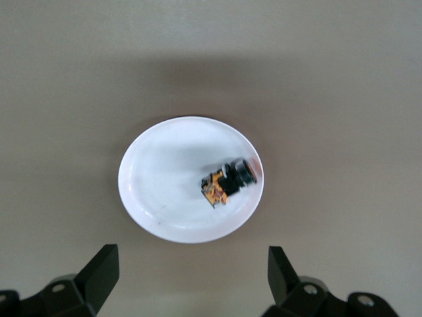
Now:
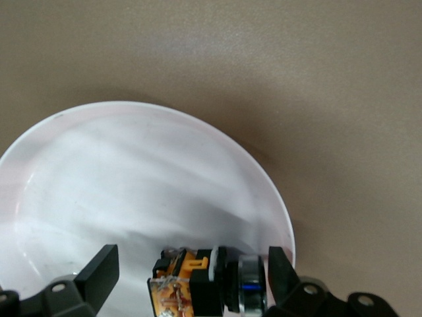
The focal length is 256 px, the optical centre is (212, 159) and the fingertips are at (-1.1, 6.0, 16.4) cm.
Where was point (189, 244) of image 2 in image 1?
[211, 170]
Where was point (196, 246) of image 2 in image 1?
[214, 169]
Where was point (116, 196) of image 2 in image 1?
[169, 166]
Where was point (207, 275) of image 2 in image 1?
[223, 176]
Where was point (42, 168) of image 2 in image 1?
[132, 169]
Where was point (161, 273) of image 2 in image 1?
[205, 186]
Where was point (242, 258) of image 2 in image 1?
[236, 164]
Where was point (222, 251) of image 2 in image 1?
[227, 165]
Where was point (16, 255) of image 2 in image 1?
[140, 212]
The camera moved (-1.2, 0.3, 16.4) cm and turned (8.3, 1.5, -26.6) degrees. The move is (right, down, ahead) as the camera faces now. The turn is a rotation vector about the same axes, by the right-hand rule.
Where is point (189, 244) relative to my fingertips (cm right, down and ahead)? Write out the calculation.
In image 1: (211, 170)
Lens distortion: small
Corrected for the turn = (211, 170) rotated by (-8.3, -1.5, 26.6) degrees = (191, 203)
Shift in y = 203 - 244 = -41 px
Pixels from centre = 203 - 159 = 44 px
Depth = (focal length * move down - pixels from centre * move ahead) / shift = (256 * 0.3 - 44 * 16.4) / (-41) = (76.8 - 721.6) / (-41) = -644.8 / (-41) = 15.7 cm
Right of the camera = (x - centre x) * depth / focal length = (189 - 212) * 15.7 / 256 = -1.4 cm
Down from the camera = (y - centre y) * depth / focal length = (244 - 159) * 15.7 / 256 = 5.2 cm
From the fingertips = (right, down, depth) - fingertips = (-1.4, 5.2, 15.7) - (-1.1, 6.0, 16.4) = (-0.3, -0.8, -0.7) cm
Between the fingers? yes
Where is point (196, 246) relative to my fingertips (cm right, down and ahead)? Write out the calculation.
In image 1: (214, 169)
Lens distortion: small
Corrected for the turn = (214, 169) rotated by (-8.3, -1.5, 26.6) degrees = (194, 204)
Shift in y = 204 - 246 = -42 px
Pixels from centre = 204 - 159 = 45 px
Depth = (focal length * move down - pixels from centre * move ahead) / shift = (256 * 0.3 - 45 * 16.4) / (-42) = (76.8 - 738) / (-42) = -661.2 / (-42) = 15.7 cm
Right of the camera = (x - centre x) * depth / focal length = (196 - 212) * 15.7 / 256 = -1.0 cm
Down from the camera = (y - centre y) * depth / focal length = (246 - 159) * 15.7 / 256 = 5.3 cm
From the fingertips = (right, down, depth) - fingertips = (-1.0, 5.3, 15.7) - (-1.1, 6.0, 16.4) = (0.1, -0.7, -0.7) cm
Between the fingers? yes
